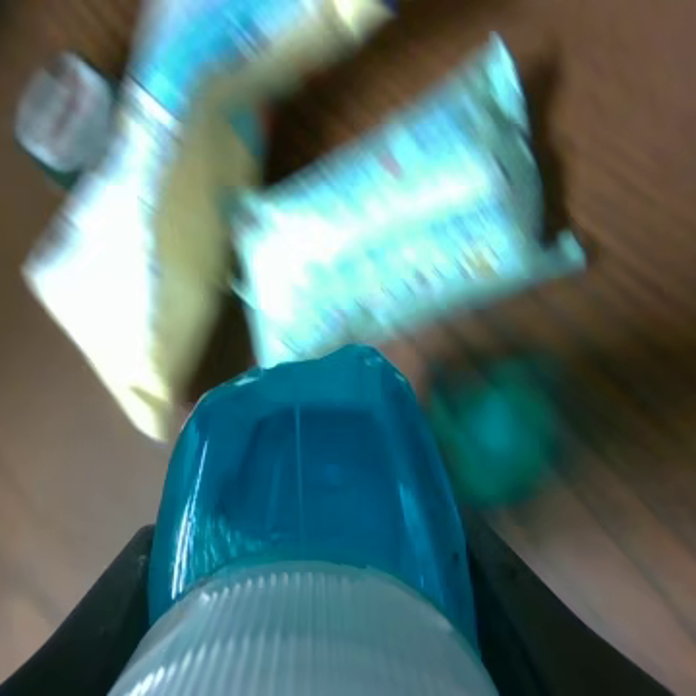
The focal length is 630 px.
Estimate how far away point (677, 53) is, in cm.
19.9
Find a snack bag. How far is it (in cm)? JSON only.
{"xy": [126, 269], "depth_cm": 23.6}
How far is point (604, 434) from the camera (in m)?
0.193
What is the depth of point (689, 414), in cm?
18.2
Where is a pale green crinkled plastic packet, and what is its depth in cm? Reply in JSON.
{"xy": [393, 238], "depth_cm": 21.0}
